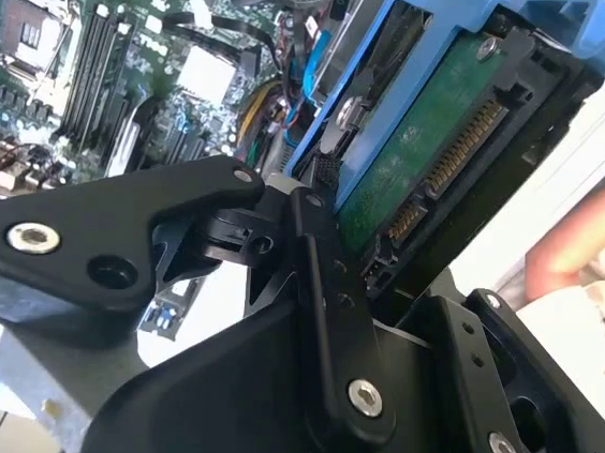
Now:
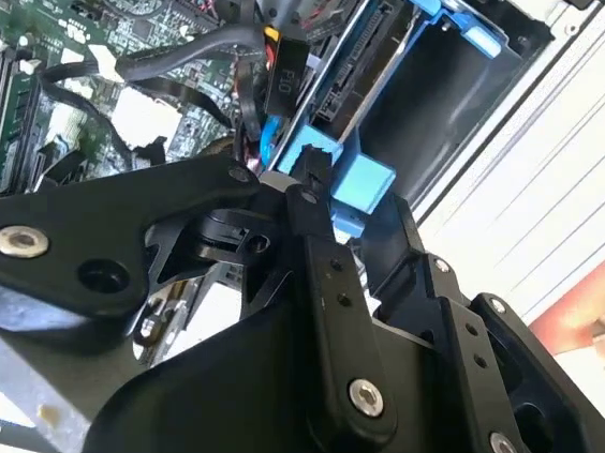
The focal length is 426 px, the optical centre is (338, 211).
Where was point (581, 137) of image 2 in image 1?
hidden
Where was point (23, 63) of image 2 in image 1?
[121, 25]
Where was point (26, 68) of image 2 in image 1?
[122, 29]
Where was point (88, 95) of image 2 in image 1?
[164, 53]
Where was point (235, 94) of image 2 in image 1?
[279, 50]
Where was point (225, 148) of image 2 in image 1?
[273, 89]
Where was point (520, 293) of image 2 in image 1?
[509, 231]
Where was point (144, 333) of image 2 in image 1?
hidden
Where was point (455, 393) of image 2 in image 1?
on the gripper
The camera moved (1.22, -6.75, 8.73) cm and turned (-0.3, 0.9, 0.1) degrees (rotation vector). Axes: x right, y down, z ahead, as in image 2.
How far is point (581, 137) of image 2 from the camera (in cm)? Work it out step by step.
Match in image 1: hidden, so can't triangulate
Depth by eye ≈ 36.6 cm
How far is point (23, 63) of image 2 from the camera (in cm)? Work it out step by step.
Match in image 1: (121, 25)
Lens distortion: small
Without the rotation = (121, 25) rotated by (0.3, -0.9, -0.1) degrees = (112, 21)
Shift in x = 112 − 23 = 89 px
Pixels from centre = 112 − 338 = -226 px
Depth = (focal length × move right − pixels from centre × move ahead) ÷ shift = (426 × 1.22 − (-226) × 8.73) ÷ 89 = (519.72 − (-1972.98)) ÷ 89 = 2492.7 ÷ 89 = 28.0 cm
